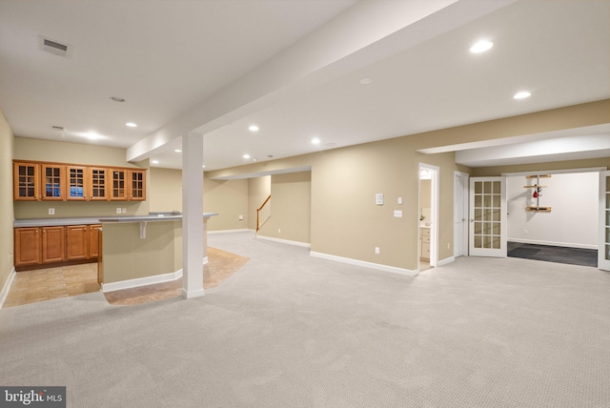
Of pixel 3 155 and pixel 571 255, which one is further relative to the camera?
pixel 571 255

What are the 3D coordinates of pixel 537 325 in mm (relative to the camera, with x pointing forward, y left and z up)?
(3150, -2574, -1348)

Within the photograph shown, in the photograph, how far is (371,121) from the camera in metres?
4.38

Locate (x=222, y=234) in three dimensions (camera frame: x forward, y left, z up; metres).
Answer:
(11.31, 3.28, -1.20)

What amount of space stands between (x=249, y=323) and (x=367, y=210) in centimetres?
360

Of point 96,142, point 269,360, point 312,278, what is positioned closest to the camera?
point 269,360

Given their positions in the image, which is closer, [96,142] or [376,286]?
[376,286]

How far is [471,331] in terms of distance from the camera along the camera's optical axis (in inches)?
118

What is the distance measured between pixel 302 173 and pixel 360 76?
20.4ft

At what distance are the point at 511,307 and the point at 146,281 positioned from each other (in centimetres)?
532

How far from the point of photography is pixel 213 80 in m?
3.04

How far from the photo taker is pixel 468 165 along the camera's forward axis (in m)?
7.16

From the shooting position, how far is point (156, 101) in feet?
12.0

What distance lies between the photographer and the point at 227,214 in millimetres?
11836

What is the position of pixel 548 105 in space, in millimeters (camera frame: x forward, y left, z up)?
(3504, -3004, 1217)

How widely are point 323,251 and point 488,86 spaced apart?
4751 millimetres

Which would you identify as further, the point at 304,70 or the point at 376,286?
the point at 376,286

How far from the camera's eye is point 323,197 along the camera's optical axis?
6.88 metres

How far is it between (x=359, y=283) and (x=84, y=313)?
3788mm

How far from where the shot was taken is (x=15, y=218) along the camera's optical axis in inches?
224

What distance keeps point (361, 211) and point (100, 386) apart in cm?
493

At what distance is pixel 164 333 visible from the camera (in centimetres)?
291

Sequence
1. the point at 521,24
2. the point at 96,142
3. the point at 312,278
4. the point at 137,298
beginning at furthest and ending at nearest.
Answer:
the point at 96,142, the point at 312,278, the point at 137,298, the point at 521,24
